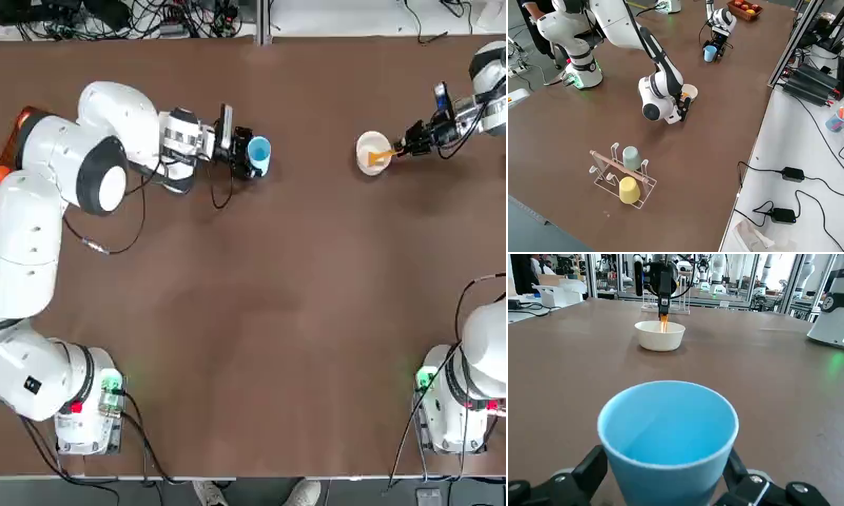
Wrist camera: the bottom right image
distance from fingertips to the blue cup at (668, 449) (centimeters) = 0.2
